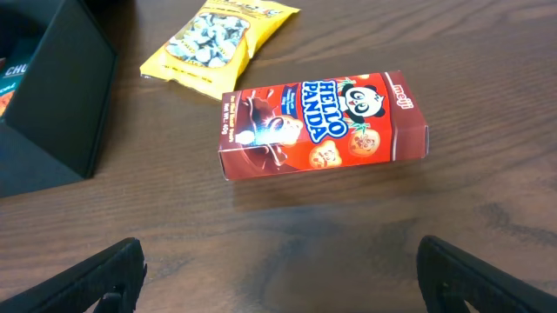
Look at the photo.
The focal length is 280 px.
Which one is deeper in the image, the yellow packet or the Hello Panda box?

The yellow packet.

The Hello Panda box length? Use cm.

Around 13.8 centimeters long.

